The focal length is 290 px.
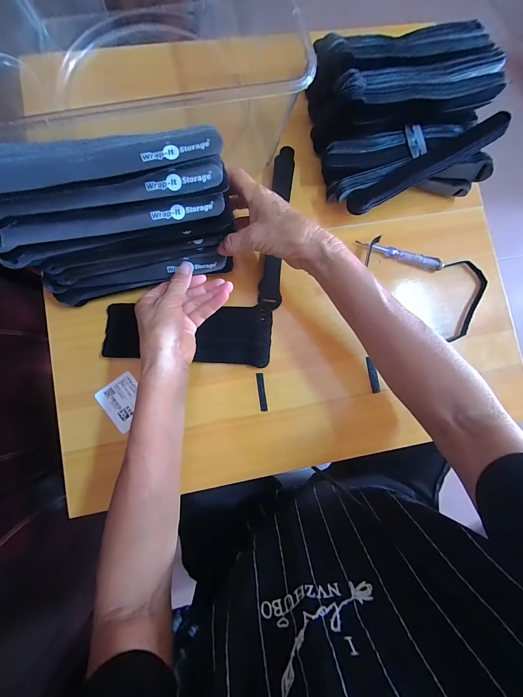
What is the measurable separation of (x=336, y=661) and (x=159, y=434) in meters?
0.20

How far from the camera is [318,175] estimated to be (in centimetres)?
38.9

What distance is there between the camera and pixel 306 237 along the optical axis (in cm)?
26.7

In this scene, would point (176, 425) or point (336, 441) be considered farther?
point (336, 441)

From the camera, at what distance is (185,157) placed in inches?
9.30

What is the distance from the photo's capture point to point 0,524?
0.41 metres

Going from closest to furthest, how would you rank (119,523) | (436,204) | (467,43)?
(119,523) < (467,43) < (436,204)

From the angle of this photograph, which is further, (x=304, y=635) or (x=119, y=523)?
(x=119, y=523)

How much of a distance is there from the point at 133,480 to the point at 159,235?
0.768 feet

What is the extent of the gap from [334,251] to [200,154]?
14.3 cm

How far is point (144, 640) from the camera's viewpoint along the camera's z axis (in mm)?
232

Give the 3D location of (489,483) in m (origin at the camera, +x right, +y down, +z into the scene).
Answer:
(0.174, 0.102, 0.227)

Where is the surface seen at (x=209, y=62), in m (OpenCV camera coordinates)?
(-0.072, -0.393, 0.384)

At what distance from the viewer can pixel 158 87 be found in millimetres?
361

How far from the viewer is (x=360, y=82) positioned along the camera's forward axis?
296 millimetres

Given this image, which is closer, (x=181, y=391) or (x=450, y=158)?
(x=181, y=391)

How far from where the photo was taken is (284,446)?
1.220 feet

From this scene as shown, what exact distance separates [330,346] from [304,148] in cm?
27.0

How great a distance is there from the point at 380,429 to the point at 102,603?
1.091 feet

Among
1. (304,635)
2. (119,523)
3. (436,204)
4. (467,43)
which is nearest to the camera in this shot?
(304,635)

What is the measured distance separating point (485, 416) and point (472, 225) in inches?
11.21

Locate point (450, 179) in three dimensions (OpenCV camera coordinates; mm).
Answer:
(249, -223, 378)

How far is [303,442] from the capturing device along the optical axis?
0.37m
